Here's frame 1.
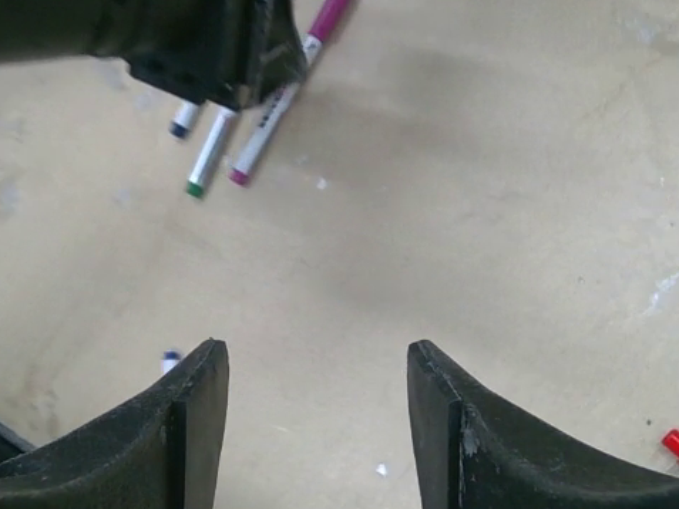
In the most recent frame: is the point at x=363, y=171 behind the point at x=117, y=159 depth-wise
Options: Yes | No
No
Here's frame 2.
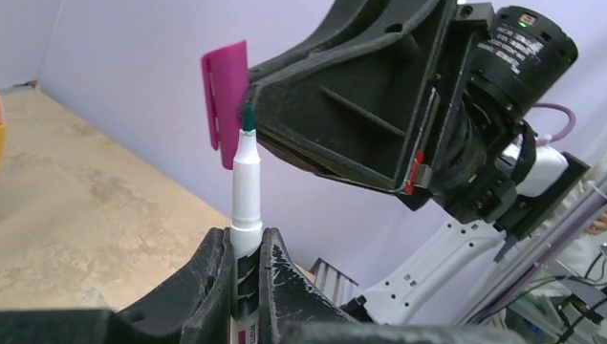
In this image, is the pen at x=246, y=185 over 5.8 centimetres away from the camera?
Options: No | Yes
Yes
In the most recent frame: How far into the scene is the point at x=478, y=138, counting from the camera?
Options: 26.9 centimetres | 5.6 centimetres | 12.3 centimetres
26.9 centimetres
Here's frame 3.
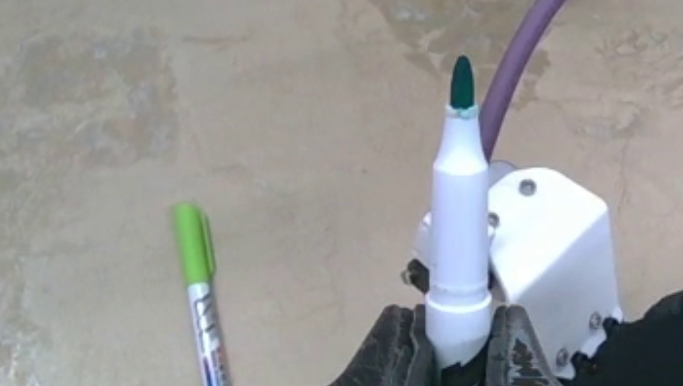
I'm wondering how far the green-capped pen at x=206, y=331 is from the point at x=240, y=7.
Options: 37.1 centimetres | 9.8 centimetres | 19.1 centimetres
19.1 centimetres
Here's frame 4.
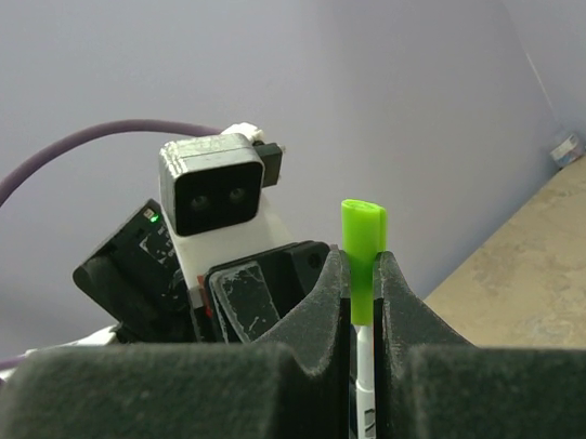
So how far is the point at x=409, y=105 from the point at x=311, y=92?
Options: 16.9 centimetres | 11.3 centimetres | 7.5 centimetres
16.9 centimetres
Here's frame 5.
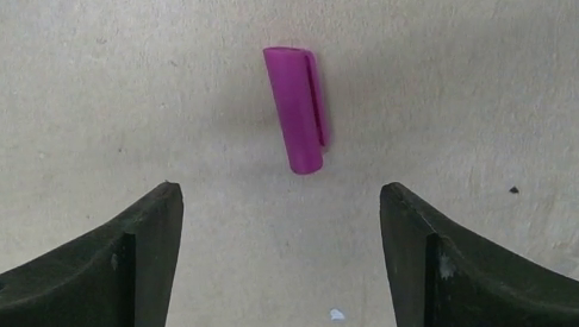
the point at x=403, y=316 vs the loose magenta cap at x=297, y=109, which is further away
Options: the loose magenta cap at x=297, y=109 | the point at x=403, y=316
the loose magenta cap at x=297, y=109
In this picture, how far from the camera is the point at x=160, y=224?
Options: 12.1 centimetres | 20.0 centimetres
12.1 centimetres
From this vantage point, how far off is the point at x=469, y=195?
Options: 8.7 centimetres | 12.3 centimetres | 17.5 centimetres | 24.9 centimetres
17.5 centimetres
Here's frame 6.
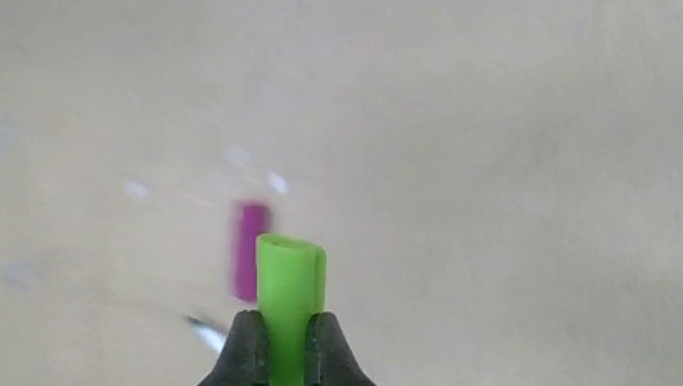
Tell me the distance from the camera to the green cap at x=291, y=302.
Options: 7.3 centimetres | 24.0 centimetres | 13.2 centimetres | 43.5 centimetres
13.2 centimetres
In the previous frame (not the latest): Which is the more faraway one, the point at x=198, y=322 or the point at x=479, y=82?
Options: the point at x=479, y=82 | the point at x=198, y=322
the point at x=198, y=322
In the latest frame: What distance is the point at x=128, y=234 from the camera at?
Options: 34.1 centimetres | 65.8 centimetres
34.1 centimetres
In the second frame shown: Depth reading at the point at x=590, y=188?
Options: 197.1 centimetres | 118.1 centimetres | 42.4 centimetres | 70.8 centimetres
70.8 centimetres
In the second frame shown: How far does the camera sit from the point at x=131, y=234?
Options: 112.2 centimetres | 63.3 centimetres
63.3 centimetres
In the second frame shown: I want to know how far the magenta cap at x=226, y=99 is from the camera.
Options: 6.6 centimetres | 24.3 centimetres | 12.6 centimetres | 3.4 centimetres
12.6 centimetres
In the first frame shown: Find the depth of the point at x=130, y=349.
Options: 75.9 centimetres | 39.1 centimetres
39.1 centimetres
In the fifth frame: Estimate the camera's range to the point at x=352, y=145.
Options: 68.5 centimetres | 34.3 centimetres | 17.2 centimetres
17.2 centimetres
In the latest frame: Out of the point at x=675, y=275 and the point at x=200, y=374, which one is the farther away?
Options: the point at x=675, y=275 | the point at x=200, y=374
the point at x=200, y=374
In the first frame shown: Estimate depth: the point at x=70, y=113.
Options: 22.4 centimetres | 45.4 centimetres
45.4 centimetres
